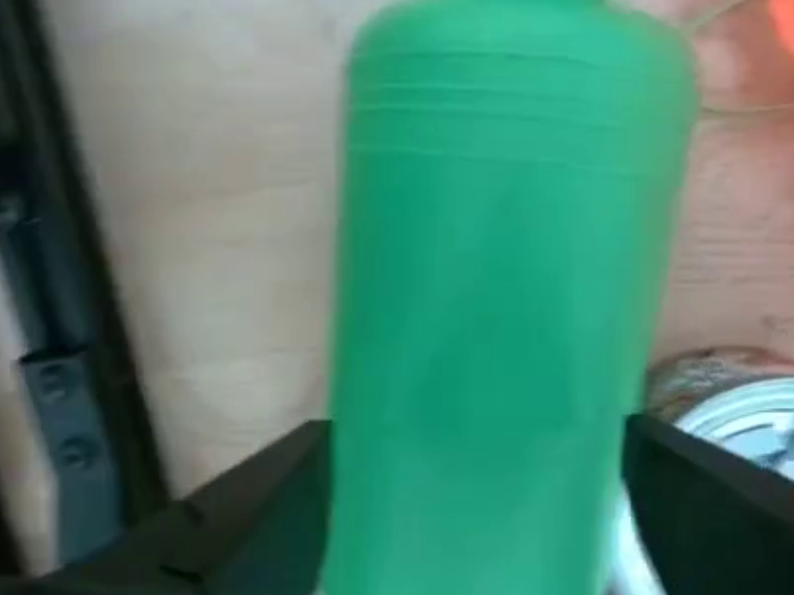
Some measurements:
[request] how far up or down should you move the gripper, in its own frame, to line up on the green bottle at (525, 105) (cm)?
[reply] 5.4 centimetres up.
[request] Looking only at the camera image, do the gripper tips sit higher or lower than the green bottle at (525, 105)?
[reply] Lower.
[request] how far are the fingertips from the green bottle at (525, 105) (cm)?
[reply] ~5.6 centimetres.
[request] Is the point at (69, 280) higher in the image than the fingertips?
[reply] Yes.
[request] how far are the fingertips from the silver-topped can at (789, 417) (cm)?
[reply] ~9.6 centimetres.
